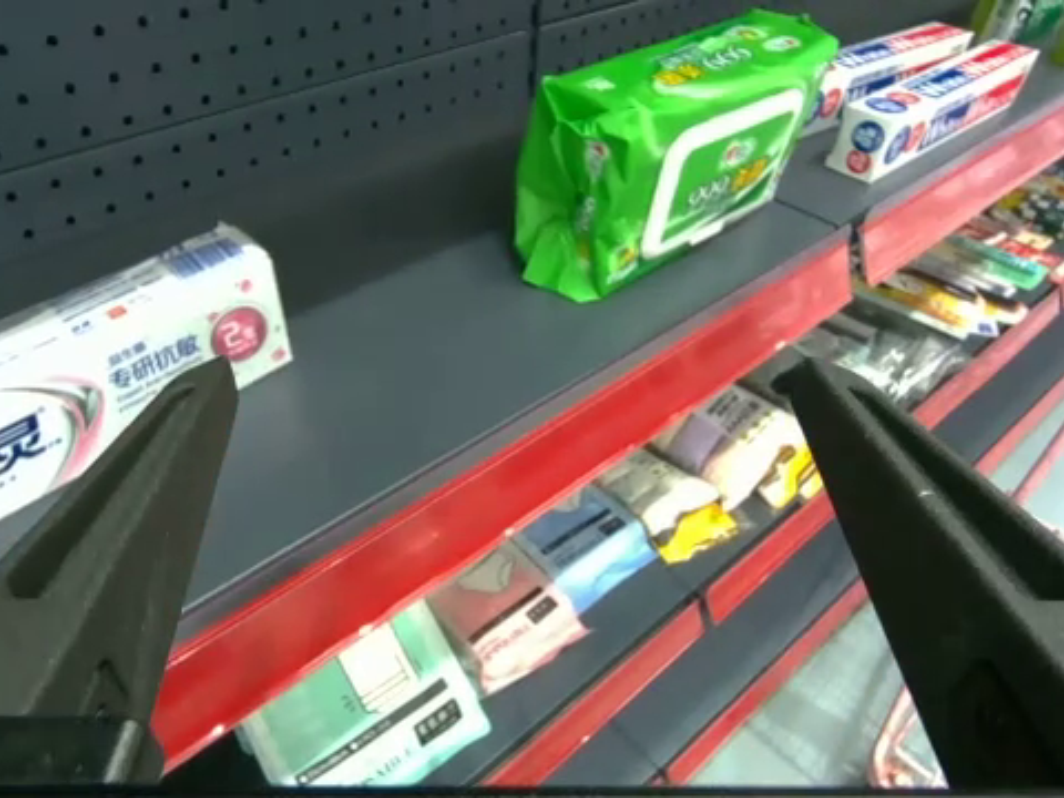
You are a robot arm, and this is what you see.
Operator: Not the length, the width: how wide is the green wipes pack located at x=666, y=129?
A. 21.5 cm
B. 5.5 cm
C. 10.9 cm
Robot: C
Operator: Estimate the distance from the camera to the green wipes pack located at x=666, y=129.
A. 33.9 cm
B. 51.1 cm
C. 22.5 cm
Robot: A
